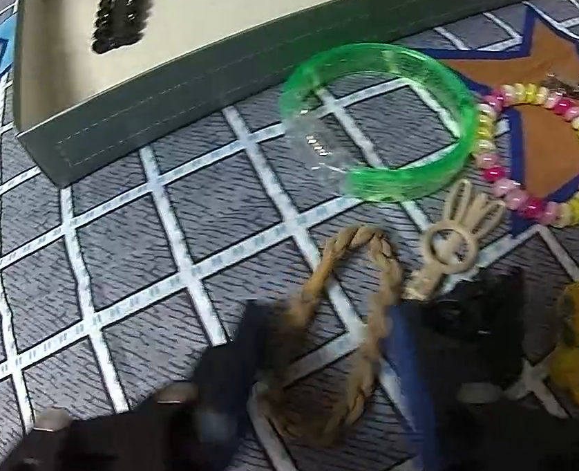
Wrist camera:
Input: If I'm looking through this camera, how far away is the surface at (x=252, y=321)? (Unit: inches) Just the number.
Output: 4.5
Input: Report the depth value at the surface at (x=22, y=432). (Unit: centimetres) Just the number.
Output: 11.7
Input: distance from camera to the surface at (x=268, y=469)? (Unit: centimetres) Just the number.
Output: 11.0
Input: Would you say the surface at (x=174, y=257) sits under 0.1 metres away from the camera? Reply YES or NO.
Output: NO
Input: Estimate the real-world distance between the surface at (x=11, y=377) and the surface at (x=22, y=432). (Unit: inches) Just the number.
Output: 0.8
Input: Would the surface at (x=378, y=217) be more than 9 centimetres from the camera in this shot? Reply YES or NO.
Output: YES
